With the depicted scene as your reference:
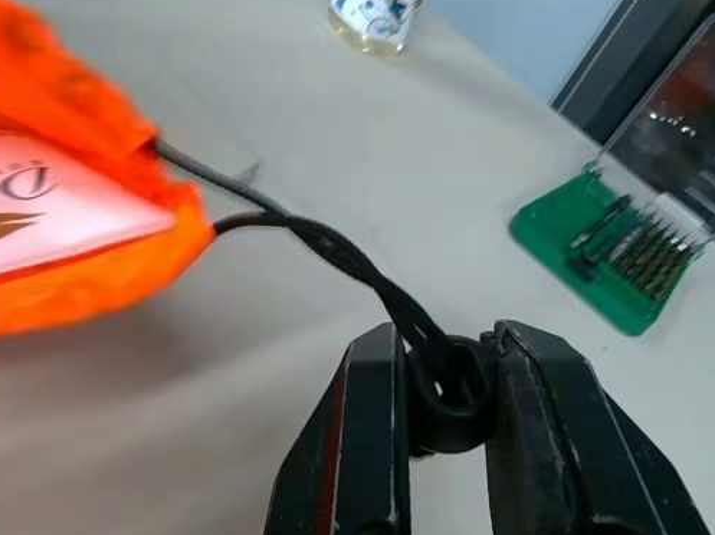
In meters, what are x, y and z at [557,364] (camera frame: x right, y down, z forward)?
(0.027, 0.013, 0.075)

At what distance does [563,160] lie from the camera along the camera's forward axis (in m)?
0.476

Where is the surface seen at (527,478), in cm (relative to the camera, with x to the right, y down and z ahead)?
(1.9, 2.4, 6.1)

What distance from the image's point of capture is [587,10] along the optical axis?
0.667 metres

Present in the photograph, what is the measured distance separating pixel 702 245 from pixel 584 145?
0.162 metres

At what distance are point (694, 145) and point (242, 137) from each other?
0.310 m

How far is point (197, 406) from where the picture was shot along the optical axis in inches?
7.46

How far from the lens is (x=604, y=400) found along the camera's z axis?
0.067 meters

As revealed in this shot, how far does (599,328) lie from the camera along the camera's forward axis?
32.0 centimetres

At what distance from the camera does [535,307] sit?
0.310m

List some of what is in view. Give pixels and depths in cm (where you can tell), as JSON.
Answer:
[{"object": "white tube", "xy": [23, 217], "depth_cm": 13.3}, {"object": "thin black cord", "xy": [328, 243]}]

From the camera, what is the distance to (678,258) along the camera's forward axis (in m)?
0.383

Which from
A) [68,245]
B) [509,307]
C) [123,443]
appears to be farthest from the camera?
[509,307]

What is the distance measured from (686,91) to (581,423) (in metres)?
0.406

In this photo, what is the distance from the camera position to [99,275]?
0.420 ft

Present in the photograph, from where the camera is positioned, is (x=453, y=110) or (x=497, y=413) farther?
(x=453, y=110)

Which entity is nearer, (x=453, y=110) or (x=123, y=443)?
(x=123, y=443)

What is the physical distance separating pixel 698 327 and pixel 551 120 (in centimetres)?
25.0
